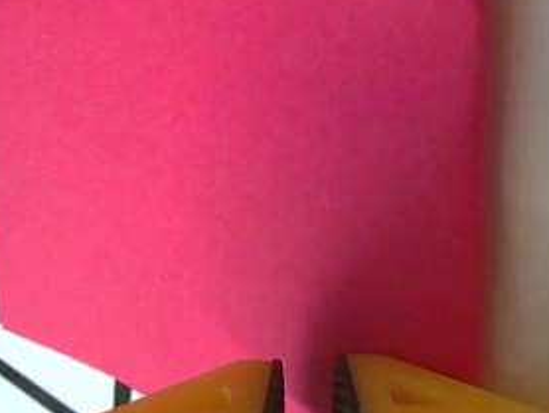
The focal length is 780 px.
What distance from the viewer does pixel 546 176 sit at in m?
0.079

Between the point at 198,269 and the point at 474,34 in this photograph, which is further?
the point at 198,269

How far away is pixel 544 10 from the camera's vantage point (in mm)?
74

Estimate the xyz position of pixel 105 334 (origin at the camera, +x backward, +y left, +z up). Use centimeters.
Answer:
(-12.9, 2.7, -2.0)

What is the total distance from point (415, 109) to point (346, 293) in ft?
0.083

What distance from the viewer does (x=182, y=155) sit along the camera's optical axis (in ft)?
0.347

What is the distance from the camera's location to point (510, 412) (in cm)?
7.6

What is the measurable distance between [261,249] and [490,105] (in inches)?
1.42

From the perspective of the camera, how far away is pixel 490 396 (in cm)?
8.0

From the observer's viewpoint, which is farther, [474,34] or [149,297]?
[149,297]

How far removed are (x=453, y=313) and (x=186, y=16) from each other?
4.8 centimetres

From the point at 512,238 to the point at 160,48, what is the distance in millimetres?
51

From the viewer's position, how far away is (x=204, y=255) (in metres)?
0.109

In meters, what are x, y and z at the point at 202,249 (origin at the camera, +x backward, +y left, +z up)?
(-0.109, 0.010, -0.006)

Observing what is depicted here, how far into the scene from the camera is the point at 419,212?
0.283 ft

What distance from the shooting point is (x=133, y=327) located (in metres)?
0.124

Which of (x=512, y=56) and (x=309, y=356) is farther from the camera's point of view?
(x=309, y=356)

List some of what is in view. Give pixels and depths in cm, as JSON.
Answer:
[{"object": "paper", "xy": [216, 22], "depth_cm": 9.5}]
